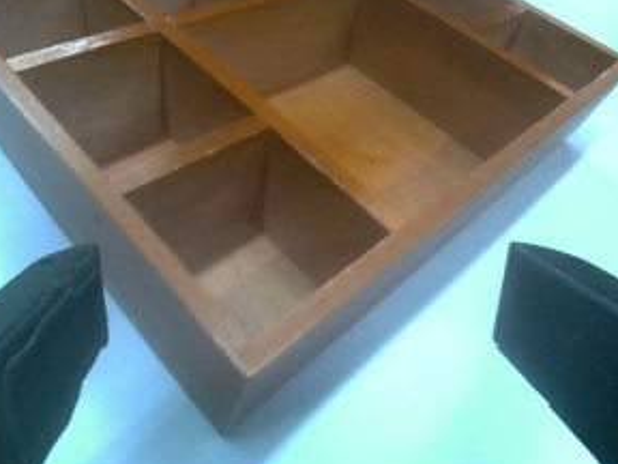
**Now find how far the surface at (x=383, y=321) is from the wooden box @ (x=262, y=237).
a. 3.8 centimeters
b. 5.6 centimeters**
b. 5.6 centimeters

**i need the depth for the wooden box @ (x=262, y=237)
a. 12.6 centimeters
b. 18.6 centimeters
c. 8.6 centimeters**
b. 18.6 centimeters

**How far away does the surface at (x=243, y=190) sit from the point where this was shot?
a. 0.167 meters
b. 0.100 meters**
a. 0.167 meters

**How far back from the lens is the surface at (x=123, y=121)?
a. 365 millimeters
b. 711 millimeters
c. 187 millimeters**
c. 187 millimeters

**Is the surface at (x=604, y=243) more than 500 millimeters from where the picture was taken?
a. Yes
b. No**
b. No

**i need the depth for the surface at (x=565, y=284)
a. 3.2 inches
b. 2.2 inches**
a. 3.2 inches

